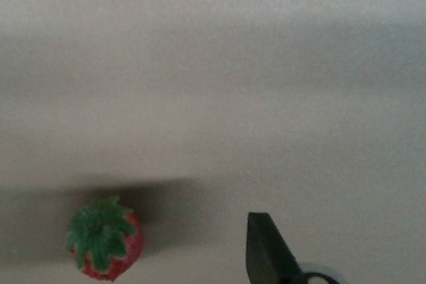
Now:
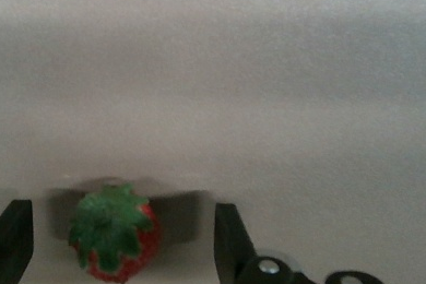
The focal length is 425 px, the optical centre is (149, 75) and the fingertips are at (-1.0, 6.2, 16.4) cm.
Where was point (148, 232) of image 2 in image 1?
[133, 236]
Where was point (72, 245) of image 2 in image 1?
[69, 249]
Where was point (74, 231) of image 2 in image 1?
[71, 237]
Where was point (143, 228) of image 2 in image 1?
[129, 234]
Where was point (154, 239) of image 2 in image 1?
[139, 240]
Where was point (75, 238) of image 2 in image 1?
[72, 243]
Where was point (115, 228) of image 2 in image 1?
[105, 234]
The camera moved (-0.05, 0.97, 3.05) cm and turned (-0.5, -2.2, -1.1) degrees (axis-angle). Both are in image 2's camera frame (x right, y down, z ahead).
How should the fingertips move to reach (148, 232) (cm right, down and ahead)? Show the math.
Match in image 1: (133, 236)
Lens distortion: small
Corrected for the turn = (133, 236) rotated by (0.5, 2.2, 1.1) degrees = (146, 231)
Parallax in x = 146 - 148 = -2 px, too small to triangulate
Depth by eye ≈ 14.5 cm
Right of the camera = (x - centre x) · depth / focal length = (148 - 149) · 14.5 / 425 = 0.0 cm
Down from the camera = (y - centre y) · depth / focal length = (232 - 75) · 14.5 / 425 = 5.4 cm
Offset = (right, down, depth) - fingertips = (0.0, 5.4, 14.5) - (-1.0, 6.2, 16.4) = (1.0, -0.8, -1.9) cm
Between the fingers? maybe
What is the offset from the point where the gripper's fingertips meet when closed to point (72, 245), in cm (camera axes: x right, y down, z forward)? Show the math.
Match in image 1: (69, 249)
Lens distortion: small, but the shift is too small to rely on once the turn is undone
Depth by eye ≈ 14.6 cm
Right of the camera = (x - centre x) · depth / focal length = (72 - 149) · 14.6 / 425 = -2.6 cm
Down from the camera = (y - centre y) · depth / focal length = (245 - 75) · 14.6 / 425 = 5.8 cm
Offset = (right, down, depth) - fingertips = (-2.6, 5.8, 14.6) - (-1.0, 6.2, 16.4) = (-1.6, -0.4, -1.8) cm
Between the fingers? yes
